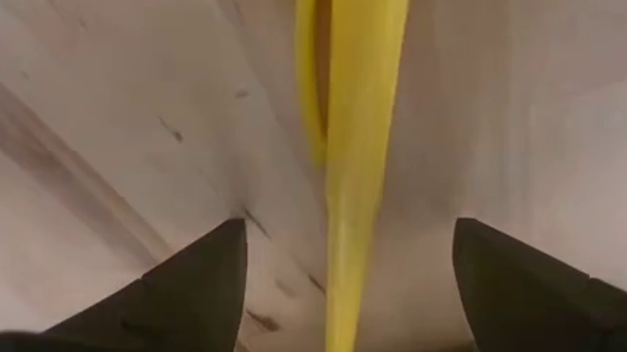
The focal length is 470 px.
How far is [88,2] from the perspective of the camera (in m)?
0.074

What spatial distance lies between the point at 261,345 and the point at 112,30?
12.0 centimetres

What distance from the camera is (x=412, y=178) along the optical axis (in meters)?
0.108

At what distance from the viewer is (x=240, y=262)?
96 mm

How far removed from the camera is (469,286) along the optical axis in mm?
97

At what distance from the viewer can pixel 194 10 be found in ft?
0.250

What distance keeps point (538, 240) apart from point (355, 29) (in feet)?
0.296

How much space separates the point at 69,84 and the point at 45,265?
0.205ft

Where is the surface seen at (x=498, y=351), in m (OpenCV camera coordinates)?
(0.035, 0.033, 0.088)

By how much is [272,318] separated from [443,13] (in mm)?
108

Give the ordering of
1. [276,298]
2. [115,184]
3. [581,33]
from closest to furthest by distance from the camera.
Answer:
[581,33]
[115,184]
[276,298]

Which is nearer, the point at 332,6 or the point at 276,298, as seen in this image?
the point at 332,6

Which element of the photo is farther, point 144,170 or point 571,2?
point 144,170

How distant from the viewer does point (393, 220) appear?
0.388 feet

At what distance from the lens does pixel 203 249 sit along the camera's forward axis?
0.086 meters

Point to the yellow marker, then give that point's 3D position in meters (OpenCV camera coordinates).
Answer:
(357, 71), at (0.007, -0.017, 0.074)

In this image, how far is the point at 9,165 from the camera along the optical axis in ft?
0.323

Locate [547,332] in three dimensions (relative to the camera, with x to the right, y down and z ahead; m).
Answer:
(0.036, 0.024, 0.073)
